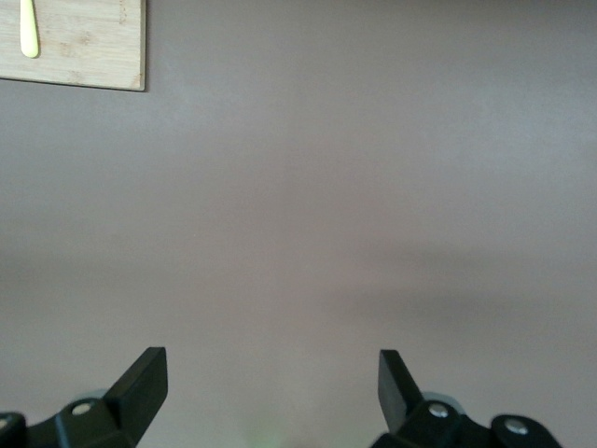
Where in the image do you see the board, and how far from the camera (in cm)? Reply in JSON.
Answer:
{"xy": [84, 47], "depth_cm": 52.6}

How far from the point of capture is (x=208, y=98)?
1.810 ft

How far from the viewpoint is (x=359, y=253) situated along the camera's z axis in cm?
59.7

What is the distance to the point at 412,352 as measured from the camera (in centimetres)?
63.1

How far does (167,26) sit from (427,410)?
1.968 feet

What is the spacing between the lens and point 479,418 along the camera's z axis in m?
0.655

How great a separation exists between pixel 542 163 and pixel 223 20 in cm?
53.9

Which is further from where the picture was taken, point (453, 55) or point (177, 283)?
point (177, 283)

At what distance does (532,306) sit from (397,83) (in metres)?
0.438

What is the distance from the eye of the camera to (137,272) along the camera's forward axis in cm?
60.8

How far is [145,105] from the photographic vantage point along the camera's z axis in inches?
21.84

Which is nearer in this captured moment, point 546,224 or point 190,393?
point 546,224

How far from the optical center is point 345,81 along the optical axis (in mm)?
545

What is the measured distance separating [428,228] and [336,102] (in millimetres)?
250

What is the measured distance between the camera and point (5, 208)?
589 millimetres

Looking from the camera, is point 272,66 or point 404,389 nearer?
point 404,389

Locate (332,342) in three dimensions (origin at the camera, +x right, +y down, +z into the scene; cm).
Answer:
(5.5, 20.3, 62.9)

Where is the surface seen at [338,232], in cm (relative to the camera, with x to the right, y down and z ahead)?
(6.1, 1.2, 59.1)
